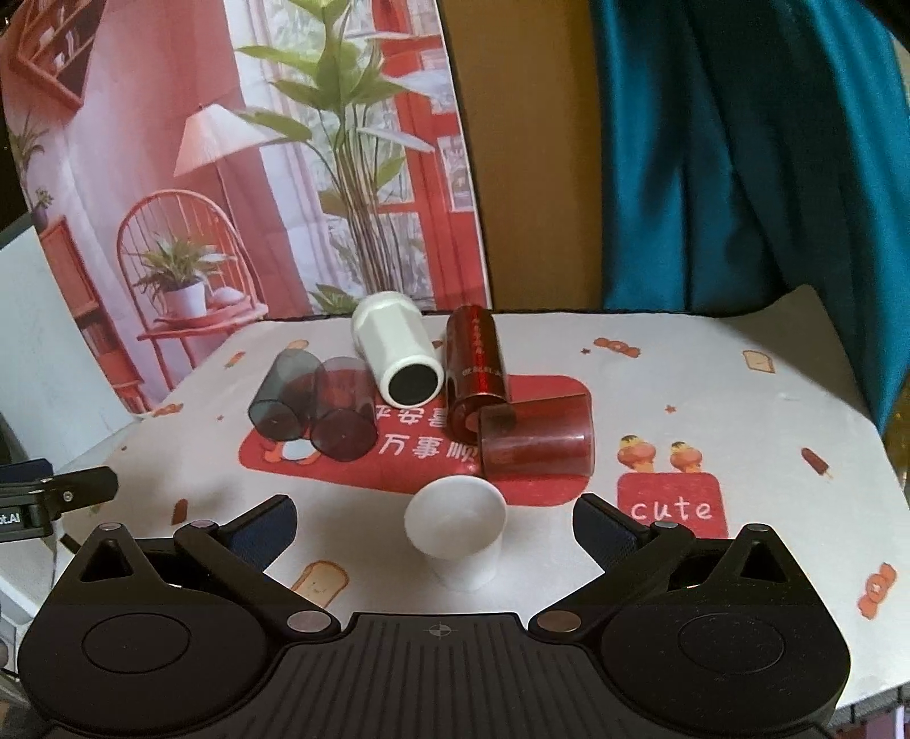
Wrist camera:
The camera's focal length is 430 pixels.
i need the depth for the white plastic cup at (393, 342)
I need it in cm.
Maybe 43 centimetres.
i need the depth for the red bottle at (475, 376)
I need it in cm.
Maybe 38 centimetres.
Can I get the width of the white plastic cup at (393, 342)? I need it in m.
That'd be about 0.07 metres.
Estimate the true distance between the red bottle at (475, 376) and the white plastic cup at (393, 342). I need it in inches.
Roughly 4 inches in a straight line.
